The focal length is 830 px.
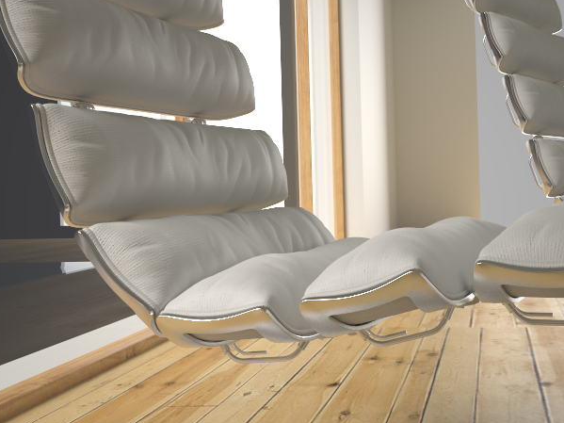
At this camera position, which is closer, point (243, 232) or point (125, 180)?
point (125, 180)

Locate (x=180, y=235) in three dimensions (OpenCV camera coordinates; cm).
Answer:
(-11, 3, 93)

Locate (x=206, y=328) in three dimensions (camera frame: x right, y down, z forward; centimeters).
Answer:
(-7, 11, 82)

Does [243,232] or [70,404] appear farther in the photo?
[70,404]

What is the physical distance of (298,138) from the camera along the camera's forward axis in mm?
4241

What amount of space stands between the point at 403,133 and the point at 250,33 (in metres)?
4.18

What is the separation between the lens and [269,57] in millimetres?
3714

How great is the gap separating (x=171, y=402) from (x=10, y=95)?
692 mm

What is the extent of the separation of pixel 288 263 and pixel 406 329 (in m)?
1.60

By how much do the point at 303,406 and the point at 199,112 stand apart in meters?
0.65

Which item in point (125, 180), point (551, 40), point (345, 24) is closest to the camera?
point (125, 180)

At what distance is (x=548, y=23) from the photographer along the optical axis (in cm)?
224

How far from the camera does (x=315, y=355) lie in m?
2.11

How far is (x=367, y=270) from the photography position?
2.50ft

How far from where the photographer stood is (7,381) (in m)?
1.69

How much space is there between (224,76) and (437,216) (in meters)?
6.29

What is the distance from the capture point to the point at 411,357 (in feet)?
6.69

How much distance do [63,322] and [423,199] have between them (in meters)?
5.77

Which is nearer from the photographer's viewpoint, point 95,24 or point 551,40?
point 95,24

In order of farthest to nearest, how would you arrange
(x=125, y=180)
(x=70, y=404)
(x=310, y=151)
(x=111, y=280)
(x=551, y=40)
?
(x=310, y=151)
(x=551, y=40)
(x=70, y=404)
(x=125, y=180)
(x=111, y=280)

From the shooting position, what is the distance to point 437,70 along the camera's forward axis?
7326mm

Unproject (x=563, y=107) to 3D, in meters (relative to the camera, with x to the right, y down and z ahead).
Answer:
(0.67, -0.25, 1.95)

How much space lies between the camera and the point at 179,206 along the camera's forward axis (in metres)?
1.09
